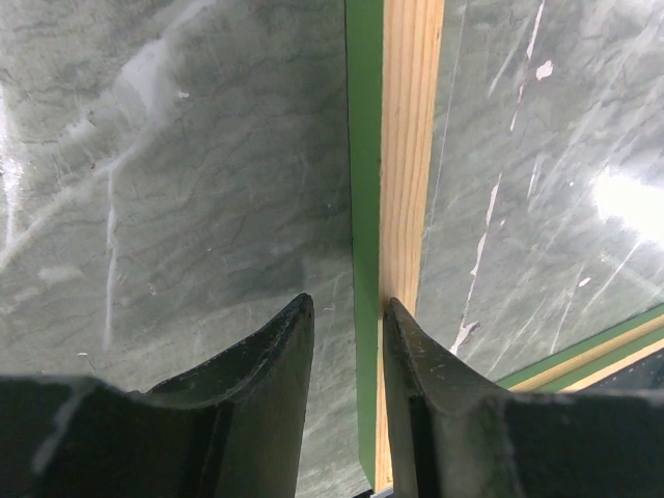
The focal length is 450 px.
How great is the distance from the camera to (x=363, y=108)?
0.396ft

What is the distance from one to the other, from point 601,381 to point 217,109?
0.365 m

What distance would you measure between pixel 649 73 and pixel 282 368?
0.586 feet

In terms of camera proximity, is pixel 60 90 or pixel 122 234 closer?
pixel 60 90

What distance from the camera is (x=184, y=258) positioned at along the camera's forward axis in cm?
13.3

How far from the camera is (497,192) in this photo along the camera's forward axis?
0.169m

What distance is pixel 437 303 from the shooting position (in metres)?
0.196

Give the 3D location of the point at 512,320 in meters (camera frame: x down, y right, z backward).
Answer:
(0.038, 0.096, -0.231)

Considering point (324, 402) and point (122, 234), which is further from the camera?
point (324, 402)

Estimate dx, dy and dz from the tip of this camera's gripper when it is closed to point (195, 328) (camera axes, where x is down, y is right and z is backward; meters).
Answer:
(0.008, -0.050, -0.001)

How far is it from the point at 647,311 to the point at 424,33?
30.2 centimetres

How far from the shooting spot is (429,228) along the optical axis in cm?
16.6

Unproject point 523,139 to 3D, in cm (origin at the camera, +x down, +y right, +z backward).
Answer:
(-4.0, 7.0, -15.9)

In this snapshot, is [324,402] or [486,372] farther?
[486,372]

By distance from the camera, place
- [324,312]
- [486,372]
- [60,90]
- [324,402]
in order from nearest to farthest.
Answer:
[60,90], [324,312], [324,402], [486,372]

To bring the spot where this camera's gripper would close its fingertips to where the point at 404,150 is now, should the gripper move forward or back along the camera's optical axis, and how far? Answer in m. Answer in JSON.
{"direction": "back", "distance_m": 0.023}

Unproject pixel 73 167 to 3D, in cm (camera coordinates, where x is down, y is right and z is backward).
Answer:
(-1.9, -6.0, -10.8)

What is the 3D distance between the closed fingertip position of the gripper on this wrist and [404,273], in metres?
0.022

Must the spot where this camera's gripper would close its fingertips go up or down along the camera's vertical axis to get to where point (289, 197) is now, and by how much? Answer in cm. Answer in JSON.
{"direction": "up", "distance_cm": 3.4}

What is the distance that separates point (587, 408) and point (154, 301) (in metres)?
0.128

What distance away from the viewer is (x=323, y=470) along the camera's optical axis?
0.244 meters

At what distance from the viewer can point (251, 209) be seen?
0.133 metres

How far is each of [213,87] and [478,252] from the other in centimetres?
12.6

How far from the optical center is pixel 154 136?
111 mm

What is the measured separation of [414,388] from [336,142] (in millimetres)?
79

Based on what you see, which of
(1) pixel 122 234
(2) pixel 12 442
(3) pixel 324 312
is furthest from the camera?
(3) pixel 324 312

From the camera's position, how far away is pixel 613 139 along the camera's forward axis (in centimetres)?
17.9
